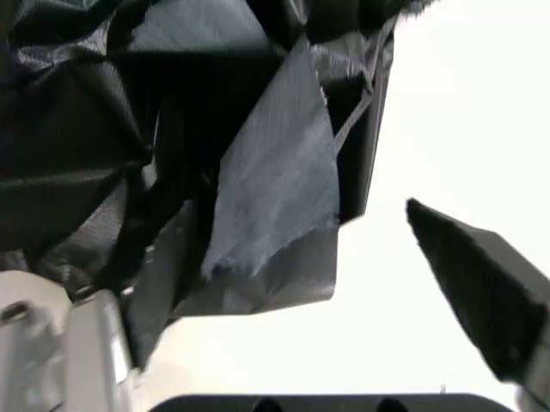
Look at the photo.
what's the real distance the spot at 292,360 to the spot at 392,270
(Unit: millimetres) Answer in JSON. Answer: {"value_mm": 161}
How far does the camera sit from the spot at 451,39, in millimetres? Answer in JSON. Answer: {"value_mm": 292}
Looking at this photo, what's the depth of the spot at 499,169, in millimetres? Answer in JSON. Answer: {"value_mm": 359}
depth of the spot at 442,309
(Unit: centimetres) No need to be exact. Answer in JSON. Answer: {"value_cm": 41}
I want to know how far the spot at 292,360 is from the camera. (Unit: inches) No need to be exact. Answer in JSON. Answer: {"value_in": 15}
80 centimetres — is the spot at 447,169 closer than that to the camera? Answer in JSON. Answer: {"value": true}
